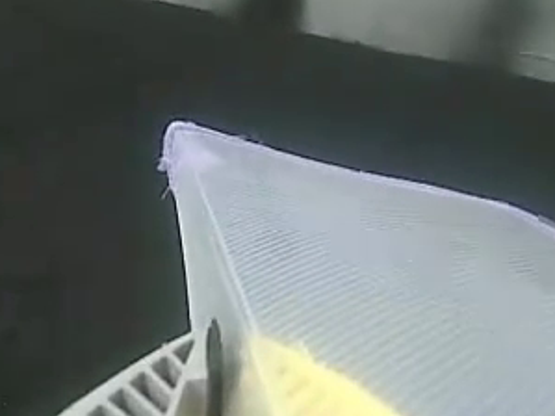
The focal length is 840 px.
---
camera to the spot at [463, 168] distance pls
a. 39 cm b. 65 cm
a
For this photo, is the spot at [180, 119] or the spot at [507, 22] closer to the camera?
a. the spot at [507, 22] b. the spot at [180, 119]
b
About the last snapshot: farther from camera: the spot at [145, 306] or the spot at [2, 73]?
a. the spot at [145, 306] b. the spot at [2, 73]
b
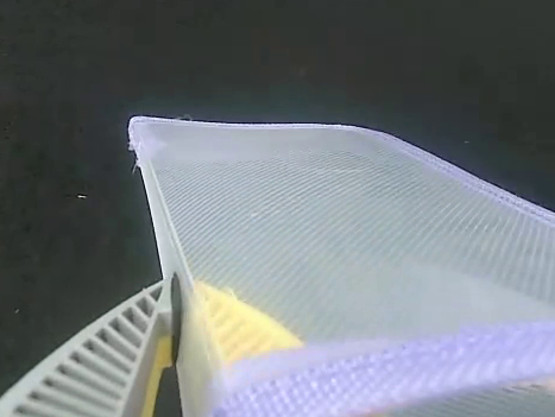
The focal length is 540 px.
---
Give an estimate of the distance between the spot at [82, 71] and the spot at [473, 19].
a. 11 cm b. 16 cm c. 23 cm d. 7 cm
c
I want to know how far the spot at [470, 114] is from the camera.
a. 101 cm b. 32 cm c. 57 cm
b
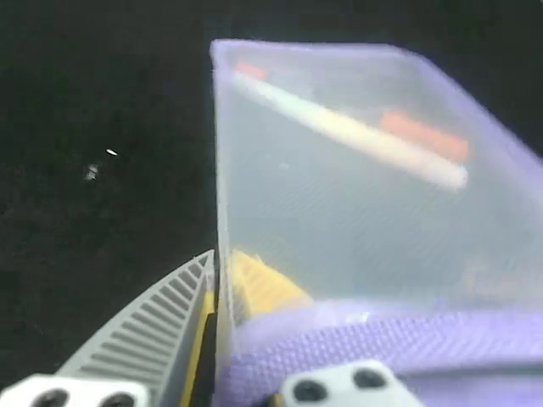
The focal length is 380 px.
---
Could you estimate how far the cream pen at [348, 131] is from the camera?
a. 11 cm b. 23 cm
b
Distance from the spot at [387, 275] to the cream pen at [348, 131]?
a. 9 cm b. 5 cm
a
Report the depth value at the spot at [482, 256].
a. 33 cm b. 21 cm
b
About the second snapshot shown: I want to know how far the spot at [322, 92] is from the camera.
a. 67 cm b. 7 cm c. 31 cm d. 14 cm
c
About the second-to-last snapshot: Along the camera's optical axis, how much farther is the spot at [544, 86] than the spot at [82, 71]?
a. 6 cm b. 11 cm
a
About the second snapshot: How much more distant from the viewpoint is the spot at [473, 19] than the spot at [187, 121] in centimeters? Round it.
6 cm
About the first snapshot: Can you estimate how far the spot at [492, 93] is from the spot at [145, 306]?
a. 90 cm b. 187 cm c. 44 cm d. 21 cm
d
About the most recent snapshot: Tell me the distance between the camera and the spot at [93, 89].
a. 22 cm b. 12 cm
a
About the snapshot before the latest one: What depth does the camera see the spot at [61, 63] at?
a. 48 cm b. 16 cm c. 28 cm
c
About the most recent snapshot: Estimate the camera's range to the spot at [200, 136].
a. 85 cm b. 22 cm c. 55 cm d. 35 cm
b
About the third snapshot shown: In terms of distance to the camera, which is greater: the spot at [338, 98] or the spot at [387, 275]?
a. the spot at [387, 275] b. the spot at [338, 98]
b
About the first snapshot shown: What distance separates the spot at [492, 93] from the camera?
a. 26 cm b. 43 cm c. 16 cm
b
